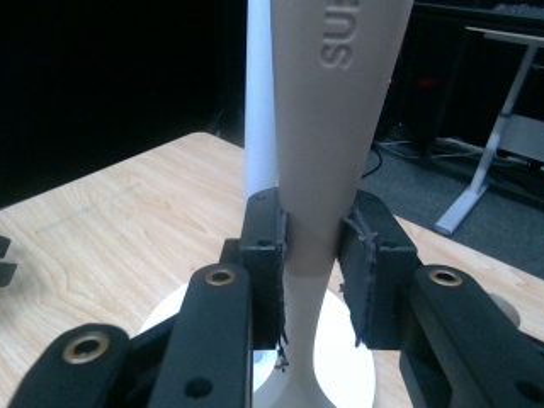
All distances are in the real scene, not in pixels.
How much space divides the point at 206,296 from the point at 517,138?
1.713 m

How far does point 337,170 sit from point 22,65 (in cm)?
143.3

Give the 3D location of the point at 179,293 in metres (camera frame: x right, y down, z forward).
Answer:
(-0.093, 0.090, 0.373)

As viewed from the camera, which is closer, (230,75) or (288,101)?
(288,101)

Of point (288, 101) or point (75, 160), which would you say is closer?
point (288, 101)

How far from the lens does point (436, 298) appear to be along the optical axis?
64 mm

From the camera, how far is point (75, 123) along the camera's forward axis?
4.501 feet

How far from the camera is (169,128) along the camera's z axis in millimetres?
1675

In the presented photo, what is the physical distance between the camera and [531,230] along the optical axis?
1476 mm

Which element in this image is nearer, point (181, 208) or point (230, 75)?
point (181, 208)

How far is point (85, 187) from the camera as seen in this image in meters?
0.545

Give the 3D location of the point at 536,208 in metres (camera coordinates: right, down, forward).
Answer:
(1.160, 0.019, 1.602)

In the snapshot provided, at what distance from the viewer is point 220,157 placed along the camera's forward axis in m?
0.631

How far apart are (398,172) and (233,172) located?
4.636ft

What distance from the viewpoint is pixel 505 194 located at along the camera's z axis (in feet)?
5.510

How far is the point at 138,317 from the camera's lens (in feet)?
1.186

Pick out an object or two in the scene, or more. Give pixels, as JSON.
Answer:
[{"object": "pole", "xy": [259, 94]}]

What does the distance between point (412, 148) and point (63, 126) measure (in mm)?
1659
